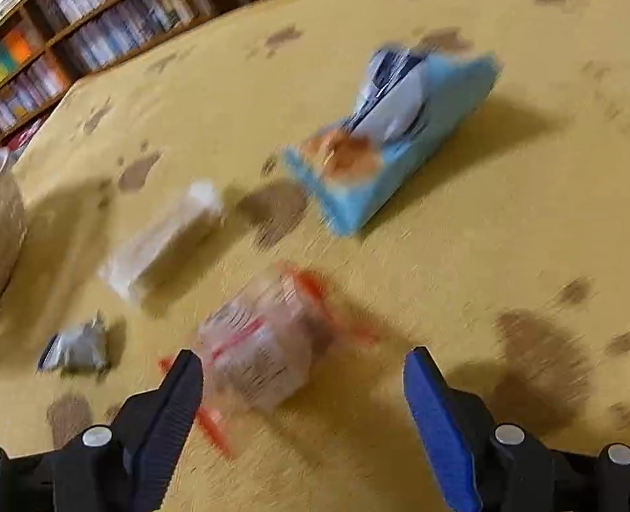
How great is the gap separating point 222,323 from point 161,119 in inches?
9.66

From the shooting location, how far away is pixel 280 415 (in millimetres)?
133

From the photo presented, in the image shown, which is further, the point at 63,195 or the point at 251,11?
the point at 251,11

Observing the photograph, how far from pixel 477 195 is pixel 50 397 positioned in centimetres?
23.1

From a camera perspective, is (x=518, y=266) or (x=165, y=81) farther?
(x=165, y=81)

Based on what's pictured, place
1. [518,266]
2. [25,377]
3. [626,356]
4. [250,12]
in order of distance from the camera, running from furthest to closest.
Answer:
[250,12] > [25,377] > [518,266] > [626,356]

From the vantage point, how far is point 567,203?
0.14 m

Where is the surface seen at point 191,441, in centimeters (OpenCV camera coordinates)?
(-4.6, 7.0, 13.6)

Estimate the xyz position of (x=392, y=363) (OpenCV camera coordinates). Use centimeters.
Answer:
(2.6, 3.6, 13.2)

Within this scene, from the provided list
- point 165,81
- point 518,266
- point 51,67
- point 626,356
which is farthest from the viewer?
point 51,67

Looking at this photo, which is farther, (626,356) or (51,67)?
(51,67)

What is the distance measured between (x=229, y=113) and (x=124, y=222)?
0.11 m

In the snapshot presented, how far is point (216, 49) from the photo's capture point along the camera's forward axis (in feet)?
1.24

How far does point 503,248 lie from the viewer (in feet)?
0.47

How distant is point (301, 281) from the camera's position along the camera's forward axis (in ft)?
0.49

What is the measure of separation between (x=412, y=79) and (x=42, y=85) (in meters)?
2.12

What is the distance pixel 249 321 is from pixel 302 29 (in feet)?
1.02

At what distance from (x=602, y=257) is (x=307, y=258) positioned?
12.1 cm

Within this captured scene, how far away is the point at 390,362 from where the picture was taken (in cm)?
13.2

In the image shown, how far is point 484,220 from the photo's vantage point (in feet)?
0.50

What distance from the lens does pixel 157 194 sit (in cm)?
24.3

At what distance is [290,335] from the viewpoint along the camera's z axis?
12.8 cm

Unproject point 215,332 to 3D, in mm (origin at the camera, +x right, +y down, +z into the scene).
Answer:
(-34, 26, 134)
